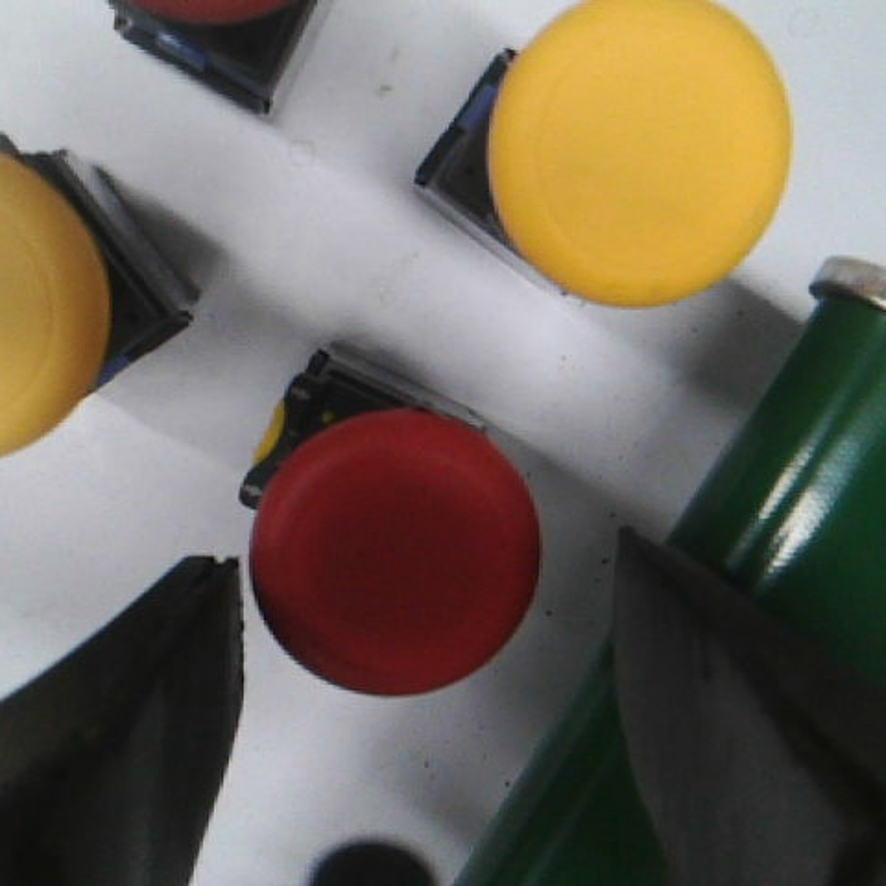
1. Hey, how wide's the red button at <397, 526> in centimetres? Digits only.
3.8
